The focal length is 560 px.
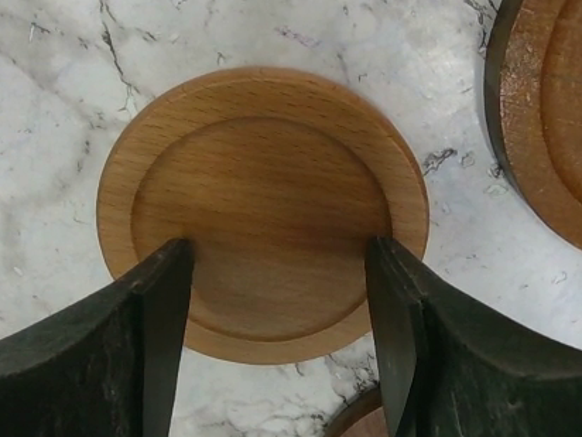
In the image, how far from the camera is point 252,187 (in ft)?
0.475

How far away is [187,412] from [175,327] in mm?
77

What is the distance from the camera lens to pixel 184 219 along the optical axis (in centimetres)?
15.0

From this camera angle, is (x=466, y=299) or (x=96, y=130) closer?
(x=466, y=299)

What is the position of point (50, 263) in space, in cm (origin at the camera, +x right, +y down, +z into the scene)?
(-7.0, 1.3, 16.5)

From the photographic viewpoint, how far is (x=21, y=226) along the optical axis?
15.9 cm

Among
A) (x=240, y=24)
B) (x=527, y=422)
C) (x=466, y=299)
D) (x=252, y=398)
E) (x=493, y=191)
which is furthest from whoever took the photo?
(x=252, y=398)

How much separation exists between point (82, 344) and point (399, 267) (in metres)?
0.063

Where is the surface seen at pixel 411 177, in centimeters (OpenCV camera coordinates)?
(3.1, -1.1, 14.1)

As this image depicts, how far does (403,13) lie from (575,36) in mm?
40

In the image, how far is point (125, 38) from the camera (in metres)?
0.134

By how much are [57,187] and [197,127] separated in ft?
0.152

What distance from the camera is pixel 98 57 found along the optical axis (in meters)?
0.136

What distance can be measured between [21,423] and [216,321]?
4.33 inches

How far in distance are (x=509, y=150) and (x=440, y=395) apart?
77 mm

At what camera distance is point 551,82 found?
0.128 metres

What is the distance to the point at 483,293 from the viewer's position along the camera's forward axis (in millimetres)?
168

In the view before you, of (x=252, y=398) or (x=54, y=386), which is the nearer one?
(x=54, y=386)

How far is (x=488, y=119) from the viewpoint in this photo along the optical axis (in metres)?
0.140

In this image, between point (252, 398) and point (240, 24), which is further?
point (252, 398)

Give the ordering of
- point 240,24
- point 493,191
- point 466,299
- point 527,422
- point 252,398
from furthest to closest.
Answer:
point 252,398, point 493,191, point 240,24, point 466,299, point 527,422

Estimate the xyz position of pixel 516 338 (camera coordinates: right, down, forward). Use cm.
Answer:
(3.2, 1.7, 7.9)

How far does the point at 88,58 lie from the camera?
13.6cm
